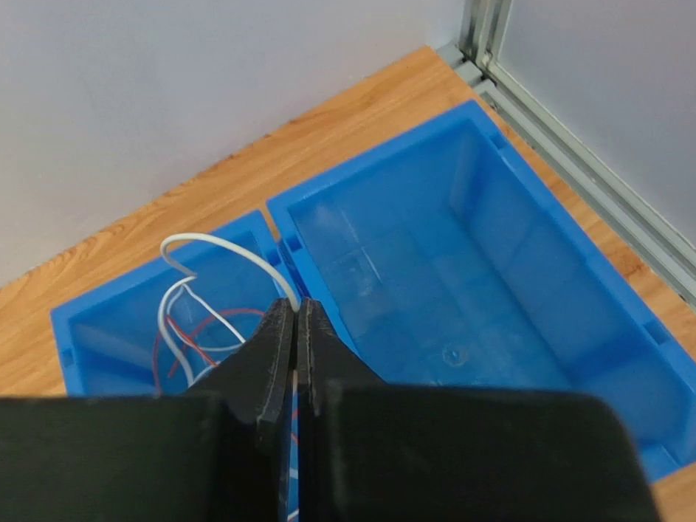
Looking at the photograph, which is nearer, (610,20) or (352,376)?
(352,376)

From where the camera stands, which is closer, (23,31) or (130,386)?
(23,31)

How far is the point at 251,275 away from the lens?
334mm

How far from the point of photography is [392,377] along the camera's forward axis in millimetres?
362

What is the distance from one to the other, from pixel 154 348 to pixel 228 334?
0.190 feet

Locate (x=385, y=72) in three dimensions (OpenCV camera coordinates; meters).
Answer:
(0.036, -0.187, 0.477)

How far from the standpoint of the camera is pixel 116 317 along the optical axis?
0.303 m

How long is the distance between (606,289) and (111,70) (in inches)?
13.47

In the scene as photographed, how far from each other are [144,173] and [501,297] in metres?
0.320

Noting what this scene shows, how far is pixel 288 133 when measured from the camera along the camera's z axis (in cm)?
46.0

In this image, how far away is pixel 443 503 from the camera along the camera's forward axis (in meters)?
0.031

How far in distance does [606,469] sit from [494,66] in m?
0.539

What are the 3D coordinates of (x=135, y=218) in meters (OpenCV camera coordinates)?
(-0.205, -0.041, 0.439)

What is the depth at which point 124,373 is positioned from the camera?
323 millimetres

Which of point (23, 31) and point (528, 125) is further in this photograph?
point (528, 125)

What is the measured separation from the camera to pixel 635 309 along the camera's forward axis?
0.259 meters

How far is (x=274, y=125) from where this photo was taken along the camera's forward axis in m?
0.458
